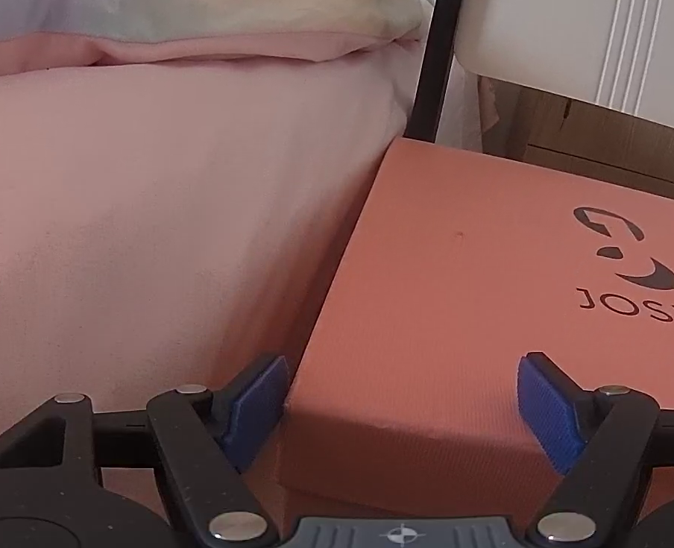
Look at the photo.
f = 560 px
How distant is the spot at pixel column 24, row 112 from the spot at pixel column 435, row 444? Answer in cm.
20.8 centimetres
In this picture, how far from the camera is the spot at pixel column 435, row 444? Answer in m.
0.133 metres
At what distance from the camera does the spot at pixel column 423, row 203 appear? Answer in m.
0.285 metres
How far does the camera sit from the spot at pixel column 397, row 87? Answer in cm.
46.0 centimetres
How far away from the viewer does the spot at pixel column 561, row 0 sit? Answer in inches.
15.4 inches
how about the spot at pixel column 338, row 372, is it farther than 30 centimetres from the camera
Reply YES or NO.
NO
